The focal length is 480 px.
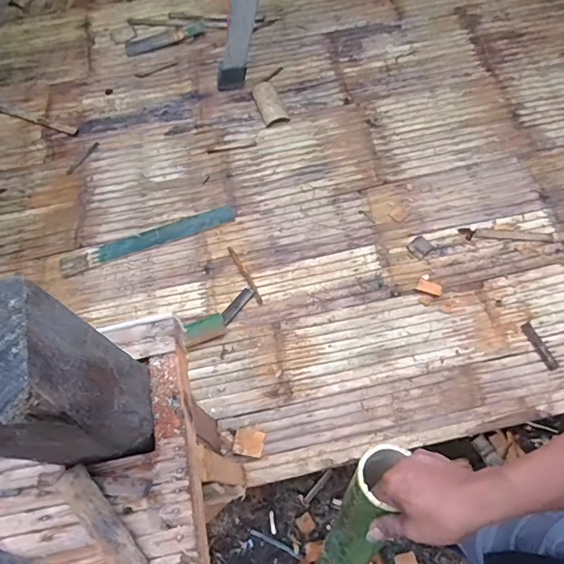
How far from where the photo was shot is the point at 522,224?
1.193 meters

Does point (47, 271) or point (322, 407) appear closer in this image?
point (322, 407)

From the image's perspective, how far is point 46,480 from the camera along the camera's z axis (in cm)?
53.4

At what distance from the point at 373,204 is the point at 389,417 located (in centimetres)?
54.1

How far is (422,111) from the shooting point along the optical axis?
1396 mm

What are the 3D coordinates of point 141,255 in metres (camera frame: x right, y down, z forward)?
(-0.351, -0.066, 1.206)

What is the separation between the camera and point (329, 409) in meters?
1.002

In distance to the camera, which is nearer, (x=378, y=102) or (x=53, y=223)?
(x=53, y=223)

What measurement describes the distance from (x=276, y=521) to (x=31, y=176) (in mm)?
1151

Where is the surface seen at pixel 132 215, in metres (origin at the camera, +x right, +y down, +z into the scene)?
(-0.396, -0.176, 1.275)

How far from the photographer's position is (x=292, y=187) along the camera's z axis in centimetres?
128.8

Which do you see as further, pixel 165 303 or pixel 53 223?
pixel 53 223

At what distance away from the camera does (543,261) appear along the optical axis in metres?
1.142

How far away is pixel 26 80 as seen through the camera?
61.15 inches

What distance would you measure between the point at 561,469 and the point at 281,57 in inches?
57.81

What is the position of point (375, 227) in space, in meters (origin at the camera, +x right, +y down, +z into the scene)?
(0.233, -0.136, 1.203)

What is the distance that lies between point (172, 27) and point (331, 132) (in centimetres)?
71.7

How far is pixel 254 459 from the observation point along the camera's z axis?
3.168 feet

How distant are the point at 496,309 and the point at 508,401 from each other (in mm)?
207

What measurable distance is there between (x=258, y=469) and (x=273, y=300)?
1.227 feet

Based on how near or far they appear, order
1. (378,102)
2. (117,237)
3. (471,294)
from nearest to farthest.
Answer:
(471,294) < (117,237) < (378,102)

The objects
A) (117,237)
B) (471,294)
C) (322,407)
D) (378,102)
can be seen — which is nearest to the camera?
(322,407)

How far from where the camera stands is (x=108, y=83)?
152.0 centimetres
